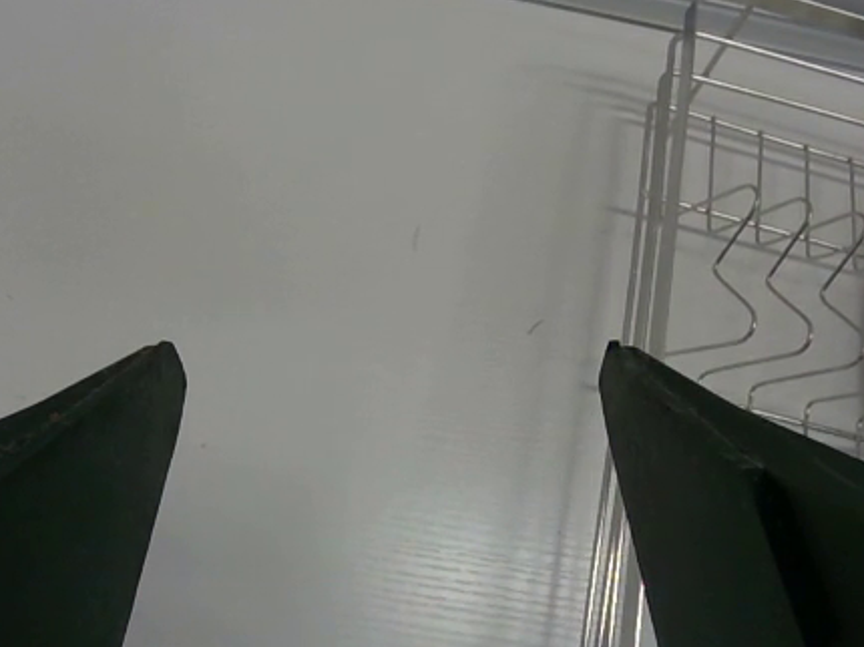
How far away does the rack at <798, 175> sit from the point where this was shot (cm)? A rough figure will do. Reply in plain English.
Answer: I'd estimate 49 centimetres.
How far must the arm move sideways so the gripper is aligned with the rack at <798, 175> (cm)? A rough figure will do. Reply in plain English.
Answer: Probably 25 centimetres to the right.
